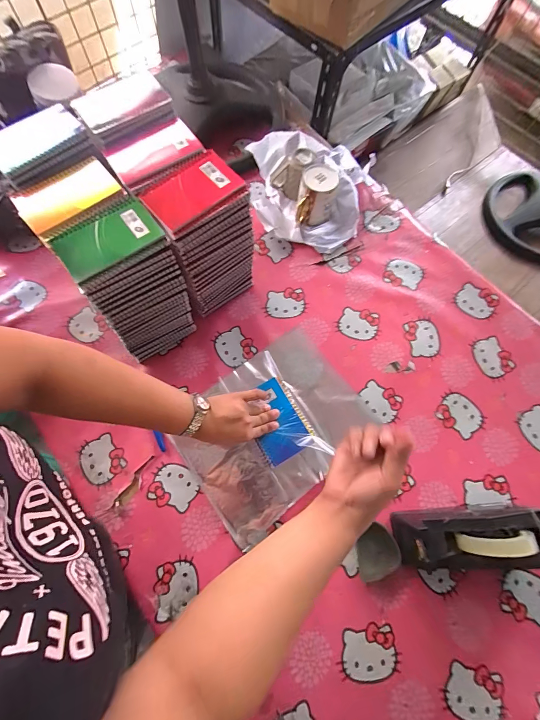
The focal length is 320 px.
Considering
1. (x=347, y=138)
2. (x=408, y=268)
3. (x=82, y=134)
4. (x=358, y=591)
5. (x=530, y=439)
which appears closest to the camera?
(x=82, y=134)

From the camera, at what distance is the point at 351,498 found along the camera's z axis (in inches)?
14.48

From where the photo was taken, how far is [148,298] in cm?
48.2

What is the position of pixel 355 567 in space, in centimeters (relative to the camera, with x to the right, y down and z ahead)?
(14.0, 34.2, 52.5)

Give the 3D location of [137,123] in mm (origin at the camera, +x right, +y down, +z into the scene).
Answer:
(-203, -361, 473)

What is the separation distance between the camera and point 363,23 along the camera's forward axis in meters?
0.668

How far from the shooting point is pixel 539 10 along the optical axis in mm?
1066

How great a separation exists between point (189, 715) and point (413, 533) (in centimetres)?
36.3

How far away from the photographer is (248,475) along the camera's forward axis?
569 mm

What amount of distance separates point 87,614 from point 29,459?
12.6 centimetres

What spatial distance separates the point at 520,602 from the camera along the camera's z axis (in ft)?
1.686

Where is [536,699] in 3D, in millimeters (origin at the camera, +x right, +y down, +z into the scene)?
(390, 499, 477)

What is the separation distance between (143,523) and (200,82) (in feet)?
3.103

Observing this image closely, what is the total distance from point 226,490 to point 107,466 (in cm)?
21.6

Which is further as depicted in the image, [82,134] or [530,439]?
[530,439]

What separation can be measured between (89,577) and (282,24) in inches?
43.12

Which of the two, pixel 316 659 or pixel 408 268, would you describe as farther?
pixel 408 268

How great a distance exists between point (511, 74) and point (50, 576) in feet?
6.576

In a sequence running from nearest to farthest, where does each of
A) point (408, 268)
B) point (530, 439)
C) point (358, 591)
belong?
point (358, 591) < point (530, 439) < point (408, 268)

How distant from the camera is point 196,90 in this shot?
0.732 meters

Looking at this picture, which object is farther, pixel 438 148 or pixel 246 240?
pixel 438 148

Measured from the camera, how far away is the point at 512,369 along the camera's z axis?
2.095 feet

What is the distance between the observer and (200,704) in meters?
0.241
